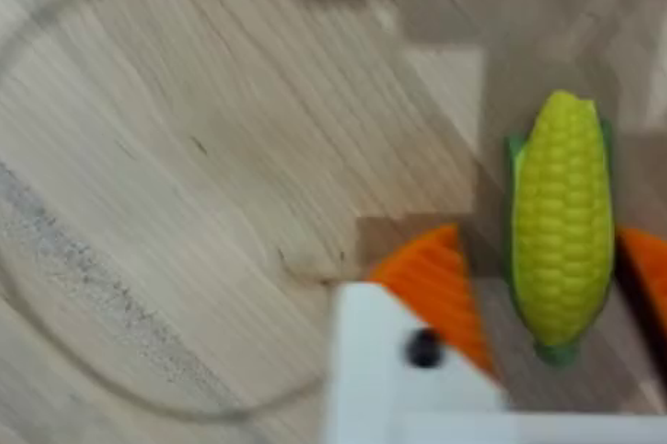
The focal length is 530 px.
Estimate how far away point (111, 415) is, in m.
0.229
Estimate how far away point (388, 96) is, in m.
0.186
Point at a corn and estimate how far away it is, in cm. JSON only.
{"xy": [562, 223], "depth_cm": 16.7}
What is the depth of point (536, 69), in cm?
18.3
